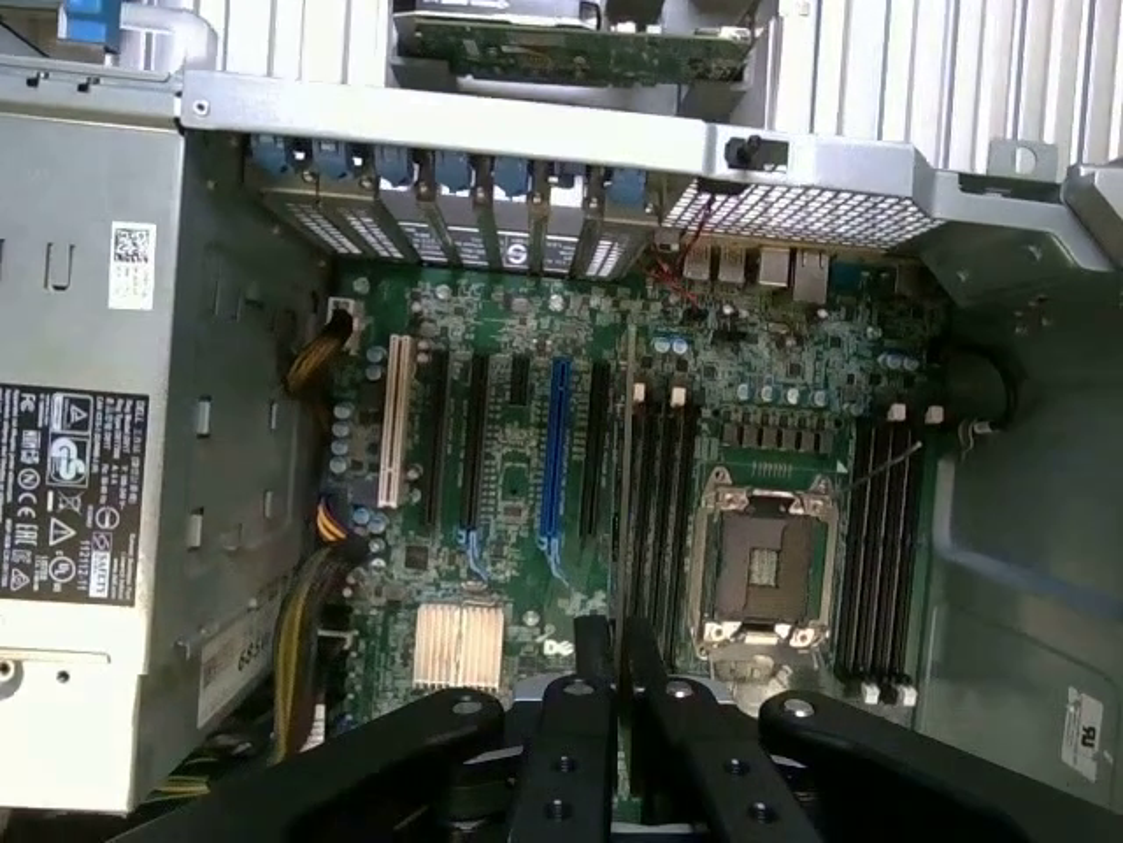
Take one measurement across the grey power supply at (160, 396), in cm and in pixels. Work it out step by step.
Real size ≈ 20.8 cm
Edge pixels: (160, 130), (160, 780)
Size in the image = 780 - 130 = 650 px
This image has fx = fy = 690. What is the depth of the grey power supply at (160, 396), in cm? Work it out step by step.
Distance = focal length · real size / size in the image = 690 · 20.8 / 650 = 22.1 cm
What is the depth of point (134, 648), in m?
0.21
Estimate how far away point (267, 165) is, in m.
0.23
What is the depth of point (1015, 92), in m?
0.39
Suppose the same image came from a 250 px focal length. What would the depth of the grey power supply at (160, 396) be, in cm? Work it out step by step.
Distance = focal length · real size / size in the image = 250 · 20.8 / 650 = 8.0 cm
